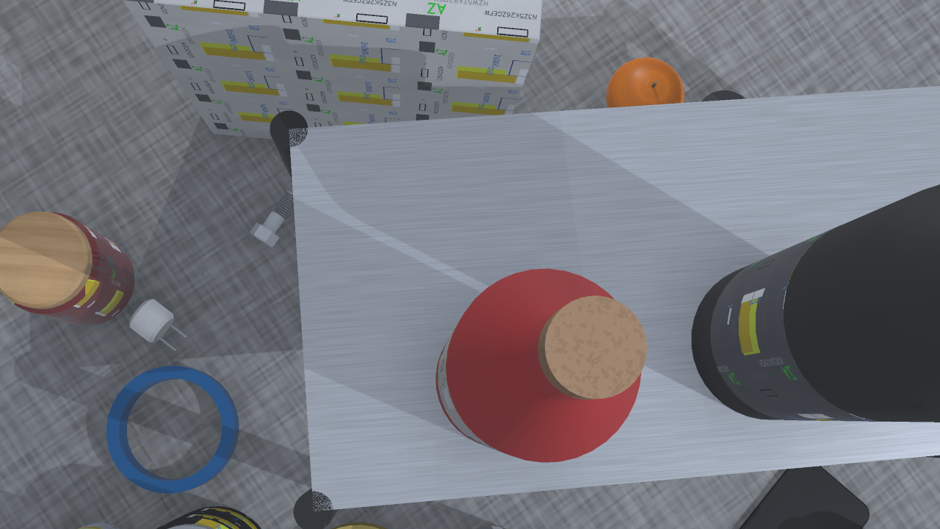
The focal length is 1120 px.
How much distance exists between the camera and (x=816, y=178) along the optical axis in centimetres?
64.9

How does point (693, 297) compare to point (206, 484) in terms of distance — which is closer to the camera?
point (693, 297)

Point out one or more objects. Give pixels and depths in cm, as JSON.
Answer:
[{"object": "bolt", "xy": [273, 221], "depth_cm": 86.9}, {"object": "plug", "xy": [153, 322], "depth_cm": 84.2}]

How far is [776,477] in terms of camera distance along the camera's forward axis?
88.1 centimetres

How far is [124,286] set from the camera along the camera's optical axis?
838 millimetres

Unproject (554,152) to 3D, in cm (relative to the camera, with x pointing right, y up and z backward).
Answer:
(4.9, 6.4, -64.1)

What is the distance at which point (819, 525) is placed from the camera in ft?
2.85

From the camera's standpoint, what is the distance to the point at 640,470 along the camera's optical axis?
620 millimetres

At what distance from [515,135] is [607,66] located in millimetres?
303

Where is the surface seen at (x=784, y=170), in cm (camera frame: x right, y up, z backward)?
(18.3, 5.5, -64.8)

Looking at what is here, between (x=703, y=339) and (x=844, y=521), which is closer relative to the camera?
(x=703, y=339)

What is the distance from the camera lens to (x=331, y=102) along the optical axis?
0.77 metres

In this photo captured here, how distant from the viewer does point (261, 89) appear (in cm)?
75.3

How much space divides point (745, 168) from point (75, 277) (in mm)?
438

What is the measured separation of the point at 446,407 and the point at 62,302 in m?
0.33

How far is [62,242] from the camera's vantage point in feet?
2.44

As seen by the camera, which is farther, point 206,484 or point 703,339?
point 206,484

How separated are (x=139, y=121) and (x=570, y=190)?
0.41 m
